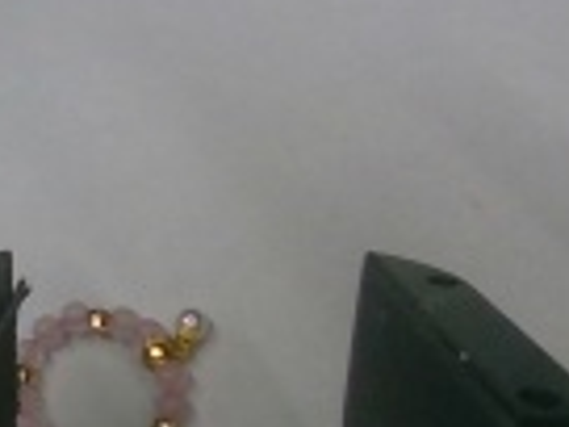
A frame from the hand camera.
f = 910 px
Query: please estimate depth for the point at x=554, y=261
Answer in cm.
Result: 13.9 cm
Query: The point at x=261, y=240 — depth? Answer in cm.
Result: 14.0 cm
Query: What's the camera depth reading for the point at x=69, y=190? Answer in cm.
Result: 14.5 cm
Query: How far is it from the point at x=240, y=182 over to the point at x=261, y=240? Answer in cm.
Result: 1.1 cm
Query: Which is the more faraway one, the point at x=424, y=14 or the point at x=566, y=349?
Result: the point at x=424, y=14
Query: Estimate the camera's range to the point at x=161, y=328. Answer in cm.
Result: 13.1 cm
